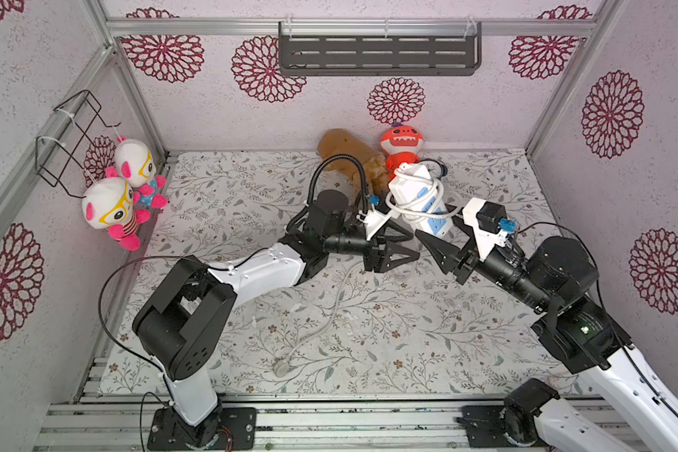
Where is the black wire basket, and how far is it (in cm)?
(79, 116), 82.0 cm
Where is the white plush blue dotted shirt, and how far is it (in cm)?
(135, 166), 94.4 cm
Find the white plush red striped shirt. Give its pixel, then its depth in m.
(109, 204), 0.864 m
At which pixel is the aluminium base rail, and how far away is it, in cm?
(426, 431), 76.7 cm
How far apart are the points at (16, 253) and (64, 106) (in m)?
0.30
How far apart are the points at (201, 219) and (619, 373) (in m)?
0.94
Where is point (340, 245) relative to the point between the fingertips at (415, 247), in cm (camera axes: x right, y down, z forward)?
-14.8, -0.9, -3.9
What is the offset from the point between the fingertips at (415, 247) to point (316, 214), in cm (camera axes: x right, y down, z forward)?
-19.1, -7.0, -9.6
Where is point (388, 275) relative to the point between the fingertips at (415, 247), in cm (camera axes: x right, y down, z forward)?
-2.0, 10.1, 20.5
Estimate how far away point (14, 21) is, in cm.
69.4
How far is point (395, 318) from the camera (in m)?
0.90
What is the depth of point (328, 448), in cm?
74.6
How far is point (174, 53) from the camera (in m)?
1.02
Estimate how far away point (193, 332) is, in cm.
46.7
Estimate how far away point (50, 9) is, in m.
0.78
